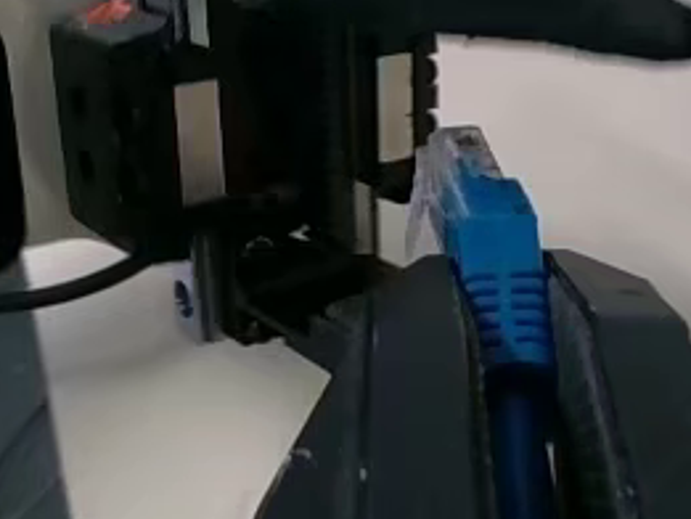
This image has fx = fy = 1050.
What distance separates the point at (549,327) from the camera in cm? Answer in a sentence. The estimated depth of the point at (549,327) from the camera is 8.6 centimeters.
In terms of depth, which comes first from the camera: the point at (117,91) or the point at (107,406)? Answer in a sentence. Between the point at (117,91) and the point at (107,406), the one more in the foreground is the point at (117,91).
Quick one: depth of the point at (517,350) in cm? Answer in a sentence. Measured from the camera, the point at (517,350) is 8.4 centimeters away.
Estimate how far from the lens the point at (244,303) is. Give it in cm. Answer in a sentence. Along the camera's viewing axis, the point at (244,303) is 17.2 centimeters out.
Tell me the distance from the viewpoint to the point at (427,128). Give it in cm. Answer in a sentence. The camera is separated from the point at (427,128) by 17.1 centimeters.
Range to the point at (313,189) in cm? Answer in a sentence. Seen from the camera, the point at (313,189) lies at a depth of 17.0 centimeters.
